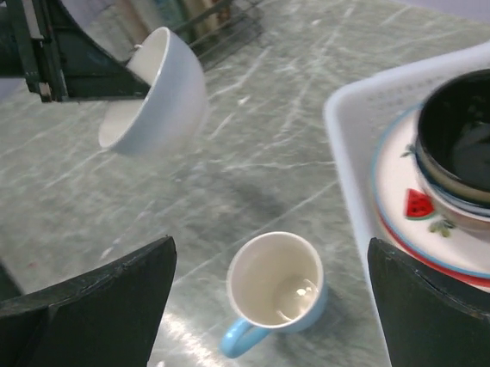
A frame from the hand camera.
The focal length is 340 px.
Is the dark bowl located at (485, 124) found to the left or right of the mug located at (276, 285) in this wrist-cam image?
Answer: right
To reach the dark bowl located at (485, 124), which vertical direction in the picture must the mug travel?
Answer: up
